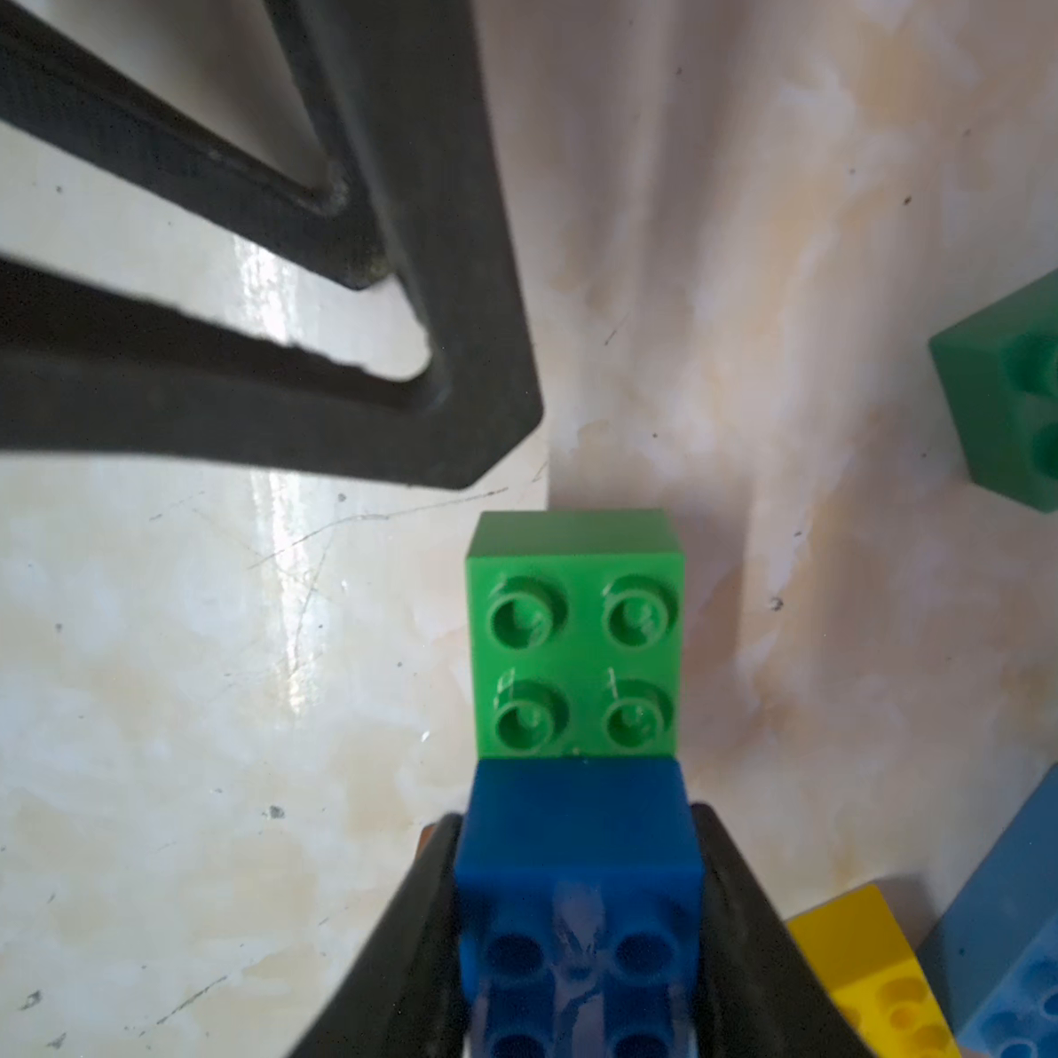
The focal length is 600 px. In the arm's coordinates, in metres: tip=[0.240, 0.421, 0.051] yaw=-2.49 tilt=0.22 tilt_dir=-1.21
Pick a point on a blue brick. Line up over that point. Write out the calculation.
Blue brick: pixel (579, 879)
Where the gripper would land: (585, 851)
Gap right in the picture: about -0.002 m
Gap up in the picture: about 0.010 m (as if seen from straight overhead; perspective puts the point's pixel below the landing spot)
Picture right, in the arm's axes = (cos(yaw), sin(yaw)) = (cos(-2.49), sin(-2.49)) = (-0.795, -0.606)
Picture up, in the arm's axes = (-sin(yaw), cos(yaw)) = (0.606, -0.795)
Move = gap right * picture right + gap up * picture up = -0.002 * (-0.795, -0.606) + 0.010 * (0.606, -0.795) = (0.008, -0.007) m
New position = tip + move = (0.240, 0.421) + (0.008, -0.007) = (0.248, 0.414) m
Distance to move = sqrt(0.008^2 + (-0.007)^2) = 0.011 m
Already lined up (within 0.02 m)? 0.011 < 0.02, so yes
